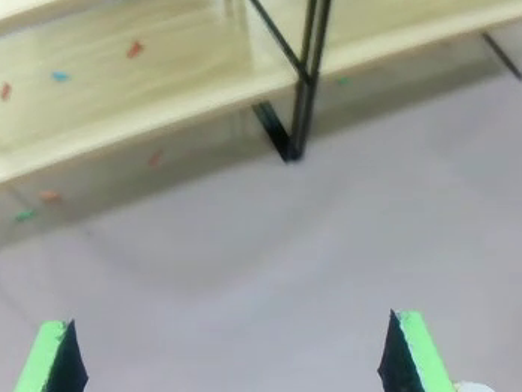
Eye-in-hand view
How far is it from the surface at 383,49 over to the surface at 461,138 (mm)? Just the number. 218
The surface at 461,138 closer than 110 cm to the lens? Yes.
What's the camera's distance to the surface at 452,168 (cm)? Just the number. 68.8
